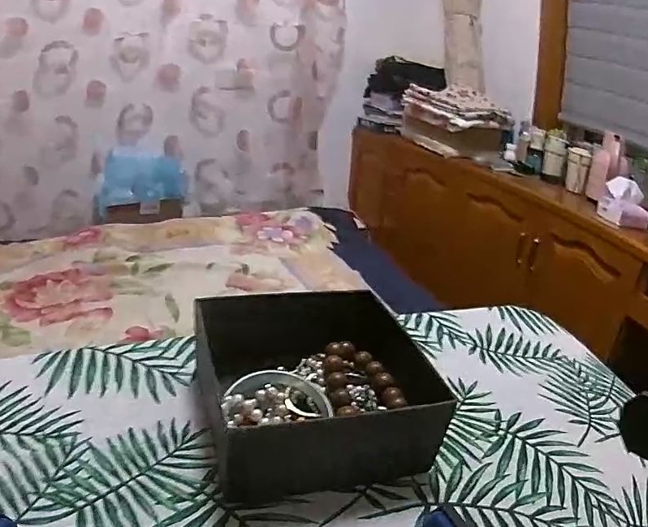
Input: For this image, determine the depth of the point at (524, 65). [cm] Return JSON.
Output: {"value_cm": 187.8}
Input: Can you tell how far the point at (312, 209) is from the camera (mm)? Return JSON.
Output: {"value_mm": 1626}
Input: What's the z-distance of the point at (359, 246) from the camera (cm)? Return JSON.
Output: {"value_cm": 146.2}
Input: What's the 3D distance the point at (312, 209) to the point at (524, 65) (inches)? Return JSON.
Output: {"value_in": 45.5}
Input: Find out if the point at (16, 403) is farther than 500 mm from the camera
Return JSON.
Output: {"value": false}
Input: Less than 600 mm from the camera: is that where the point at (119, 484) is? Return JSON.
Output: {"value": true}
